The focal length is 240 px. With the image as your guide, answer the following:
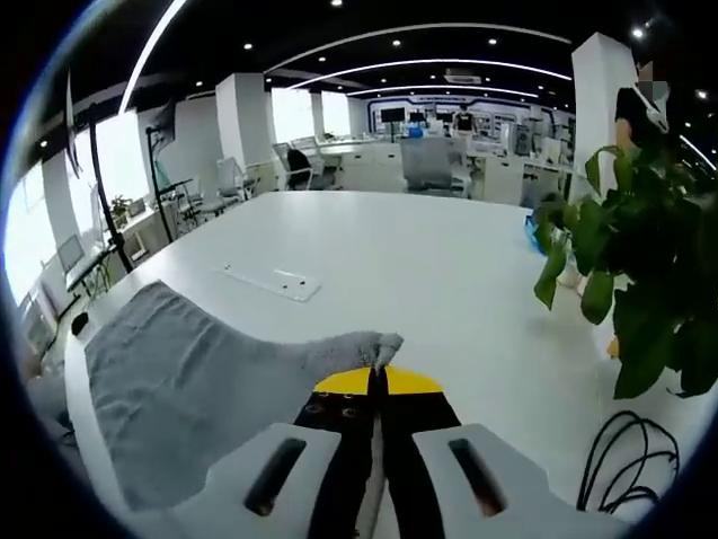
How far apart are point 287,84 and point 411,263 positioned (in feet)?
19.966

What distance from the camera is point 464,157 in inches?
76.72

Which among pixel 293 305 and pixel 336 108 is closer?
pixel 293 305

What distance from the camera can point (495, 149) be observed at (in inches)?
82.70

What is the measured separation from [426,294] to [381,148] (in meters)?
2.392

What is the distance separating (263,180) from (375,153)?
7.411 ft

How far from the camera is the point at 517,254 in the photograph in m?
0.425

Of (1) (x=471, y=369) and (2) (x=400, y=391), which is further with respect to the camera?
(1) (x=471, y=369)

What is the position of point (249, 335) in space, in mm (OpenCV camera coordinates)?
(-165, 99, 322)

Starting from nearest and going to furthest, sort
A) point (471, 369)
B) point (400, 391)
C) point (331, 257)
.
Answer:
point (400, 391) < point (471, 369) < point (331, 257)

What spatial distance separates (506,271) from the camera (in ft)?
1.258

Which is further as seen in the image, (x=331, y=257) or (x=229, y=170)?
(x=229, y=170)

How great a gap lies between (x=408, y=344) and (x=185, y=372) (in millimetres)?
324

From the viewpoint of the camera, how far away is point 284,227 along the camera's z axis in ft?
2.191

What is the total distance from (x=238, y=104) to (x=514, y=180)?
438.8cm

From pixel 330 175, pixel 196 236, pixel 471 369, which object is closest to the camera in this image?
pixel 471 369

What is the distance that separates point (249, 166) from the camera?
11.202 ft

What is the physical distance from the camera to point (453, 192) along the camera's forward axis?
1.963m

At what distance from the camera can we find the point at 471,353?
0.259 m

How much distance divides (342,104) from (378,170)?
487.3 cm

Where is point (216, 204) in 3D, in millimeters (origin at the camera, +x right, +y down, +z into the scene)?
(-1905, -842, 2687)

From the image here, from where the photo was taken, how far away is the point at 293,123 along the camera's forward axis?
187.68 inches

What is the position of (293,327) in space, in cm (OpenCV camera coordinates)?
(-9.6, 8.5, 33.2)
